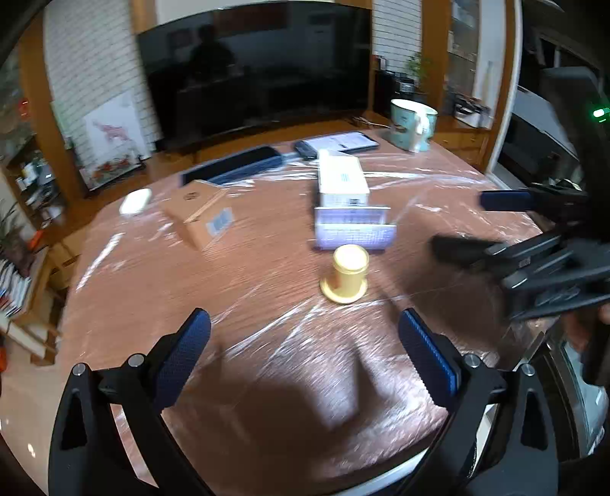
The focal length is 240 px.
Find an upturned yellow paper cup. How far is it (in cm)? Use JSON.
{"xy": [345, 275], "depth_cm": 16.6}
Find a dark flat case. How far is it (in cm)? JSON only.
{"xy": [232, 165], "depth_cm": 32.0}
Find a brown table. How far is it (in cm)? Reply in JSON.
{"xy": [228, 305], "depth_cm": 19.4}
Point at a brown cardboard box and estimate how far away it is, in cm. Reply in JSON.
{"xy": [201, 215], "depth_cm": 21.5}
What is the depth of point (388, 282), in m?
0.202
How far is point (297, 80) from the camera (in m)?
1.009
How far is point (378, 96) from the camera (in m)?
1.301
